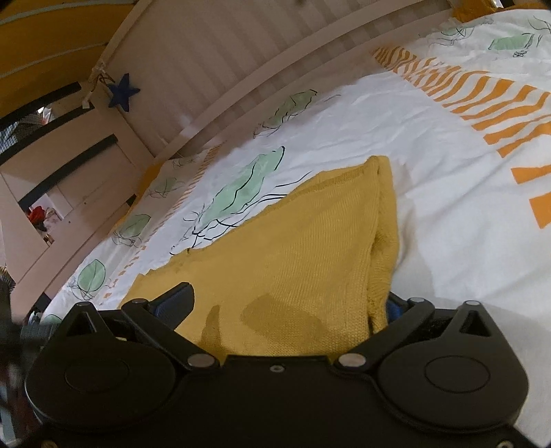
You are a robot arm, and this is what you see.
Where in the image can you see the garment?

(x=303, y=255)

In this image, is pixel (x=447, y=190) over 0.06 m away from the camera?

Yes

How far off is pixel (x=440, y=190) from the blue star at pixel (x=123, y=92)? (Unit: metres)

1.728

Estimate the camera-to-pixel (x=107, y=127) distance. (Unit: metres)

1.263

